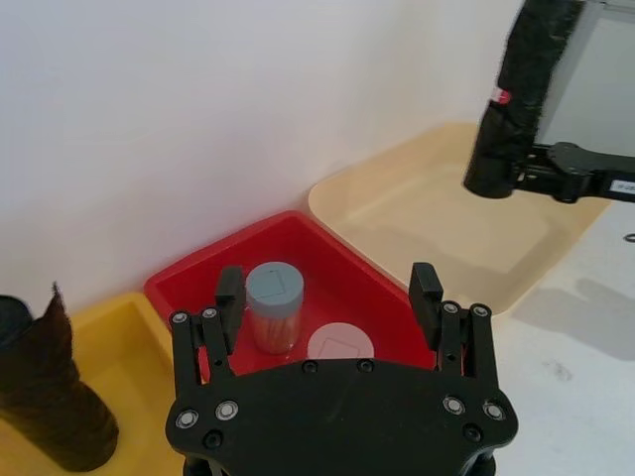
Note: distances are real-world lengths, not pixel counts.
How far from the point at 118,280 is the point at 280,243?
0.16m

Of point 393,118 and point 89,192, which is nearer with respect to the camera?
point 89,192

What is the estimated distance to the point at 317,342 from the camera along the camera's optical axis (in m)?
0.29

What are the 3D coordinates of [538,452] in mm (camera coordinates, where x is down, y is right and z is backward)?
(182, 180, -319)

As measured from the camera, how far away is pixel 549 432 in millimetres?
332

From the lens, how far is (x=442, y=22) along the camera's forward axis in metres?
0.47

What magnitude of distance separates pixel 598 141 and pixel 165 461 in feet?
2.86

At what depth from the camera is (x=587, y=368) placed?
1.252 feet

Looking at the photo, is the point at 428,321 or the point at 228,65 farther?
the point at 228,65

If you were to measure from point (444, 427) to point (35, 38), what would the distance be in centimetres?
28.4

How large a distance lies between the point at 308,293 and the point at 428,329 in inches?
10.82

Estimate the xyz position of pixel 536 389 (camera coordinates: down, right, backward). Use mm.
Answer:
(147, 202, -361)

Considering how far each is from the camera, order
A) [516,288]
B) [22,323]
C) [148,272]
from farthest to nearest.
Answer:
[516,288] → [148,272] → [22,323]

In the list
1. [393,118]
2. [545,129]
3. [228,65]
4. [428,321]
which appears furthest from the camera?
[545,129]

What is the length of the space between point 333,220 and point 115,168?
27.5cm

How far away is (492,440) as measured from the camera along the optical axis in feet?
0.32

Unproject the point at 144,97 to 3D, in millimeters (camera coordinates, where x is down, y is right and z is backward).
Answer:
(-98, -127, -282)

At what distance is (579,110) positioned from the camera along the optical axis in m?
0.75

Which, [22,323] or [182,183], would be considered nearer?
[22,323]

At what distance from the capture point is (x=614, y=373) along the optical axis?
1.241 feet

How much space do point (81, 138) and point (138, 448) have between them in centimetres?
24.4

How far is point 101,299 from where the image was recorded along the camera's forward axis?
34.5 cm

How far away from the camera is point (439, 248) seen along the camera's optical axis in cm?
49.3
